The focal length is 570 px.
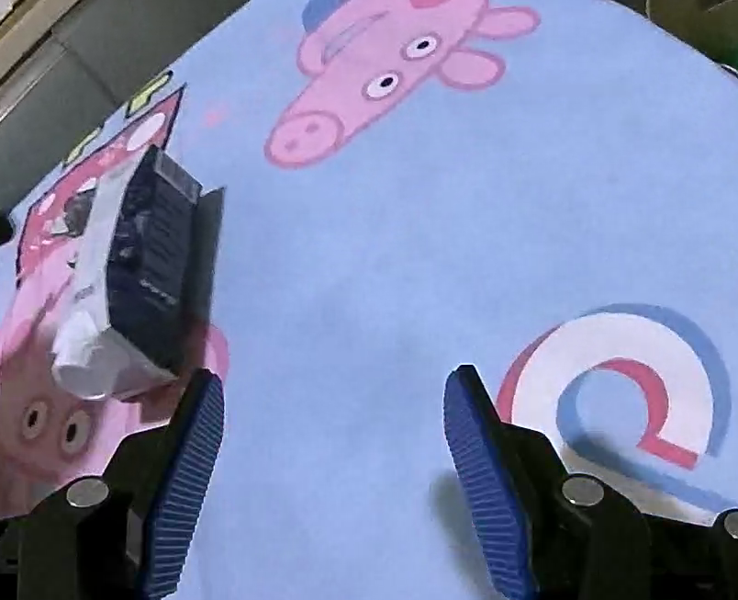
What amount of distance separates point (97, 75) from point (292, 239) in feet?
2.310

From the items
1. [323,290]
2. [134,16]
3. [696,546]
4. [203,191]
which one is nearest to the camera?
[696,546]

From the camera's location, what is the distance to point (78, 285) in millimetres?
238

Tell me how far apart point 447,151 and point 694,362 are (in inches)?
5.45

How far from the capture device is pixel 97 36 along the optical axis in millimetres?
731

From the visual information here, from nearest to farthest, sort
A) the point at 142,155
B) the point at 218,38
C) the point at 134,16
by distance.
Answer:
1. the point at 142,155
2. the point at 218,38
3. the point at 134,16

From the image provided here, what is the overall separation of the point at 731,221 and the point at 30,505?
34.2 centimetres

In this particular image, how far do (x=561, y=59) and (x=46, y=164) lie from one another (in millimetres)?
796

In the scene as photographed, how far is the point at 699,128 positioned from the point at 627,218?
48 mm

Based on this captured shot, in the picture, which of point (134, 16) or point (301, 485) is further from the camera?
point (134, 16)

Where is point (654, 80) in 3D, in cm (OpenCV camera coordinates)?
(11.9, -8.6, 19.8)

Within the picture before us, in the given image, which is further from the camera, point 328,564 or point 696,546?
point 328,564

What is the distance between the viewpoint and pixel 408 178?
24.4 centimetres

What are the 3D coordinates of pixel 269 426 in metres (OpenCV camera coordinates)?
(-0.038, 0.049, 0.213)

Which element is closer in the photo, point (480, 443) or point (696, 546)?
point (696, 546)

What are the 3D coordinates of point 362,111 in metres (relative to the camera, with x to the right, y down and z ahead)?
(-0.003, -0.098, 0.284)

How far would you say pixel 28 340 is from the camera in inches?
13.17

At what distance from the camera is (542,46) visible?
241 millimetres

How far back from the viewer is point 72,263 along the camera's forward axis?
1.144 feet

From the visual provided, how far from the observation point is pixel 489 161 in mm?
226

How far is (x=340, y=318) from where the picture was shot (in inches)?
8.81

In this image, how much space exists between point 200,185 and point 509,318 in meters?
0.212

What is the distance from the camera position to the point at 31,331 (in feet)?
1.113
